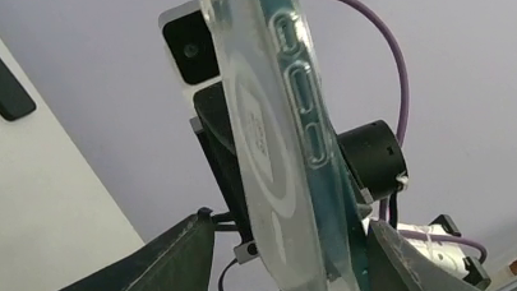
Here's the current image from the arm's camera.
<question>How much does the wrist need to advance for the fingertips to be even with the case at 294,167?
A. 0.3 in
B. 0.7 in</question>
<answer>A</answer>
